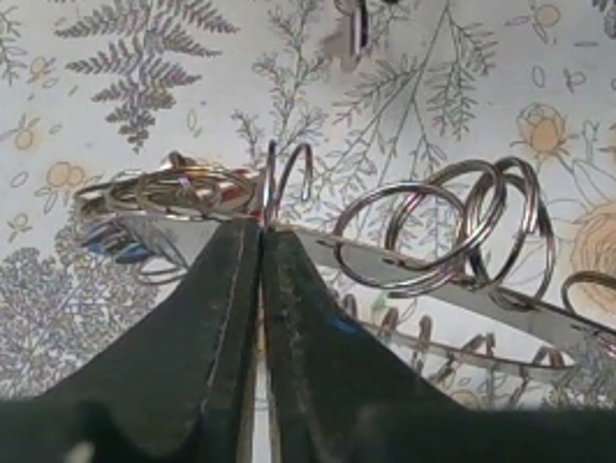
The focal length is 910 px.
How far is the spot at [216, 315] to the spot at [441, 186] in cm? Tell me briefly. As the crow flies, the spot at [216, 315] to the spot at [441, 186] is 24.6 centimeters.
What is the depth value of the spot at [216, 315] in cm? Tell me briefly. From the lens, the spot at [216, 315] is about 10.3 centimeters away.
I'd like the distance from the camera to the spot at [24, 385]. Report lengths in cm. Tell me briefly. From the viewpoint of this photo, the spot at [24, 385] is 35.6 centimeters away.
Camera distance of the spot at [600, 246] in cm? Tell me briefly. The camera sees the spot at [600, 246] at a depth of 32.6 centimeters.
Compute the depth of the spot at [596, 262] in camera coordinates. Report lengths in cm. Tell me briefly. The range from the camera to the spot at [596, 262] is 32.5 centimeters.
